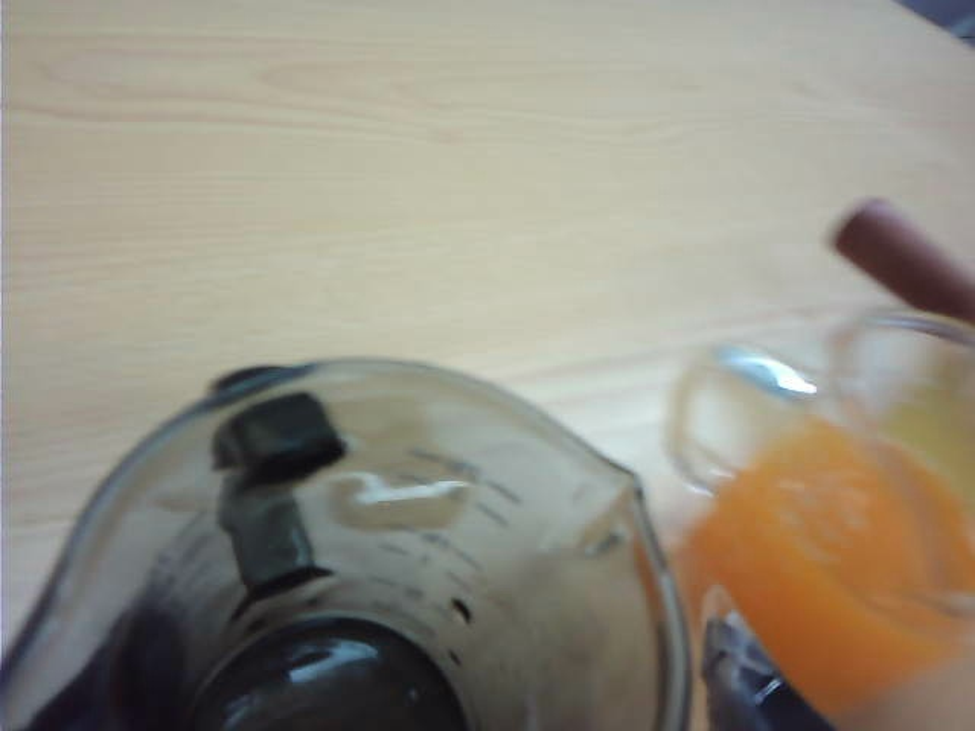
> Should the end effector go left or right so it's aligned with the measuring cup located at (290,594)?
The answer is left.
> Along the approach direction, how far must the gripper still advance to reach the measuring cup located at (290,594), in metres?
Approximately 0.023 metres.
